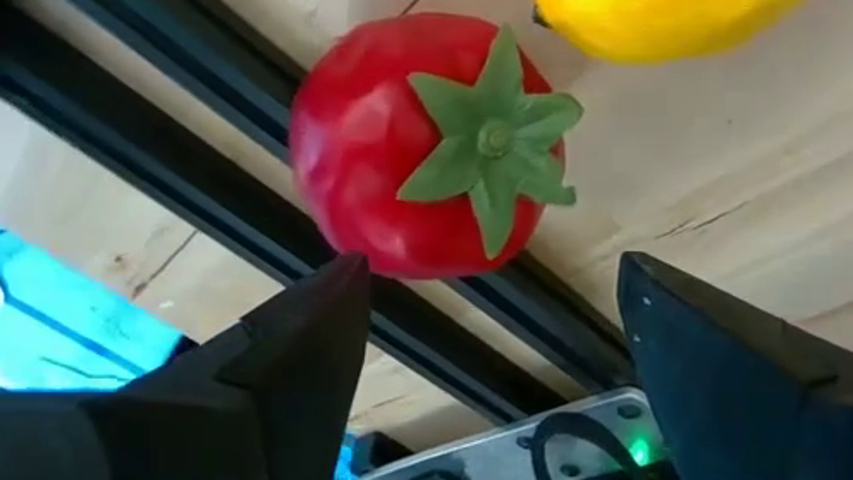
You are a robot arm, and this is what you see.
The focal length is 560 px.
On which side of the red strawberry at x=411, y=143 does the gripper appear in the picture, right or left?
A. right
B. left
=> A
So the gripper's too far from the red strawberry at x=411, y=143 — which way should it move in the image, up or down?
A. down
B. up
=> B
